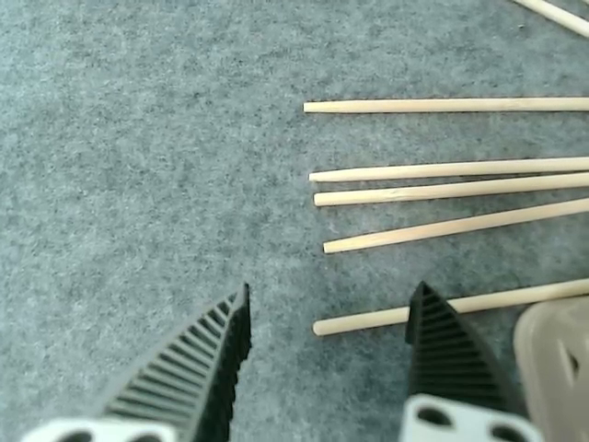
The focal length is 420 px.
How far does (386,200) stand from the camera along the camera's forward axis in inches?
6.32

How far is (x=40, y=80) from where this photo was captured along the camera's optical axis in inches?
6.98

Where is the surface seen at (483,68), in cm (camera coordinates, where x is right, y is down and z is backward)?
(8.1, -6.1, -17.3)

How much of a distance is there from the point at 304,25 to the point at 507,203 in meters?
0.111

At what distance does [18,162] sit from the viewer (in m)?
0.169

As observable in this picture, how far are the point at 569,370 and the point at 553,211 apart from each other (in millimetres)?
66

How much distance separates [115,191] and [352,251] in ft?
0.312

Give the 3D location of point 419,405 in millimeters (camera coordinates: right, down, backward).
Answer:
(23, 33, -73)

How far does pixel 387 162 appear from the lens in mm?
164

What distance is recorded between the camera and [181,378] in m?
0.087

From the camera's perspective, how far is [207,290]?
154 millimetres

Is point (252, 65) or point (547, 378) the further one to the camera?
point (252, 65)

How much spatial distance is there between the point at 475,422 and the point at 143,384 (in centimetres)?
6.2

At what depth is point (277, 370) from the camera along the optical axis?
148mm

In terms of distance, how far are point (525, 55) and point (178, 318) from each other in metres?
0.174

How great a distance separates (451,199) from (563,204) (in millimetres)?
43

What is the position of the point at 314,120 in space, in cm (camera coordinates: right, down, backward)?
(1.2, -3.9, -16.9)

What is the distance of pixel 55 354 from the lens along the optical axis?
14.8cm

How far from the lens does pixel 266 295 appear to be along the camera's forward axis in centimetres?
15.4
